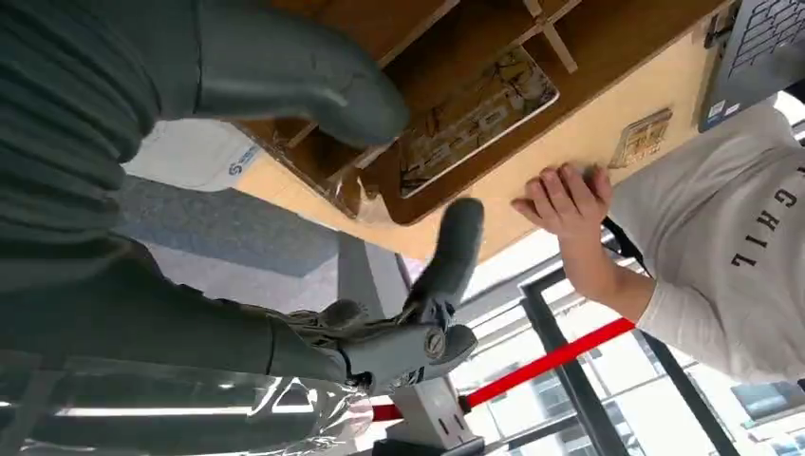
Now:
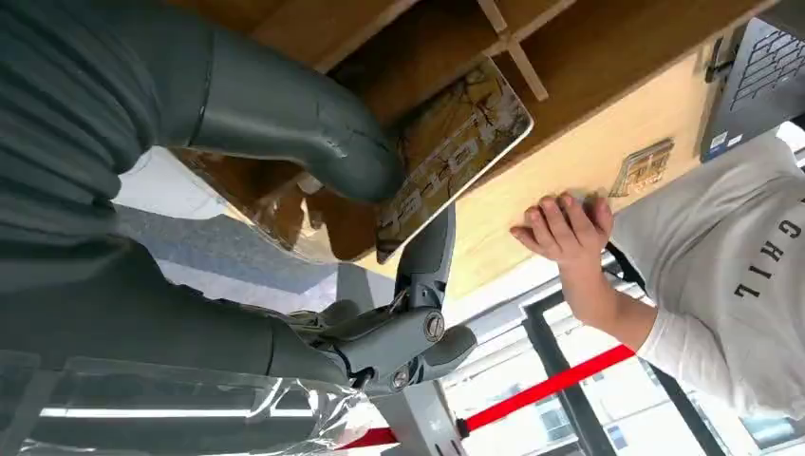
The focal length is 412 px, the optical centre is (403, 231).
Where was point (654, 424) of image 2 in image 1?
[651, 399]
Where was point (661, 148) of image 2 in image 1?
[659, 118]
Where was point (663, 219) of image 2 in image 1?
[660, 192]
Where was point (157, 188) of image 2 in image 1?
[171, 159]
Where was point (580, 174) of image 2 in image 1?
[581, 145]
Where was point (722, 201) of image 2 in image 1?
[720, 172]
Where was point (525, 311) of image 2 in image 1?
[524, 290]
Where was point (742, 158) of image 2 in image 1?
[739, 129]
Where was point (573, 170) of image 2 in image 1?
[574, 141]
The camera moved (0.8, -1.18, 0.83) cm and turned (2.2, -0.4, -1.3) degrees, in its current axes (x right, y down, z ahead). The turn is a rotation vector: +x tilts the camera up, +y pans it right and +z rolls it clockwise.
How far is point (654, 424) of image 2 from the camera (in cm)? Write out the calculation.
In image 1: (651, 399)
Lens distortion: small
With the camera's turn undone = (651, 399) rotated by (-2.2, 0.4, 1.3) degrees = (655, 424)
Parallax in x = 655 - 654 = 1 px, too small to triangulate
Estimated depth ~ 295.4 cm
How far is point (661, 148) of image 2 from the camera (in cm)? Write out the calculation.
In image 1: (659, 118)
Lens distortion: small
With the camera's turn undone = (659, 118) rotated by (-2.2, 0.4, 1.3) degrees = (663, 140)
Parallax in y = 140 - 148 = -8 px, too small to triangulate
Estimated depth ~ 45.5 cm
